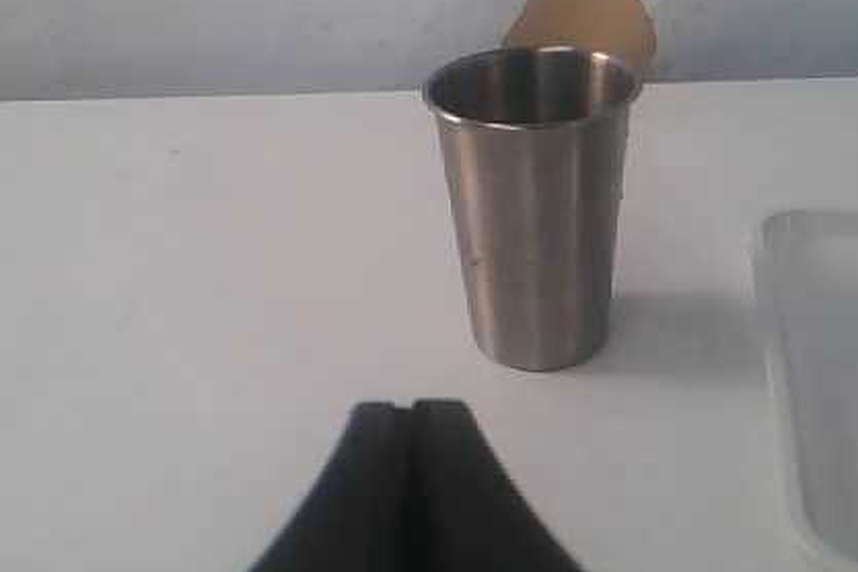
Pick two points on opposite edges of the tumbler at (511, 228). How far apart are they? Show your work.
Actual span ~ 13.3 cm
Opposite edges: (494, 358), (536, 48)
Apparent span = sqrt((536 - 494)**2 + (358 - 48)**2) = 313 px
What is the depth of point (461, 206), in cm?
39.3
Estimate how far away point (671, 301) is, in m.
0.469
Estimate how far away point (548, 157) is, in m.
0.359
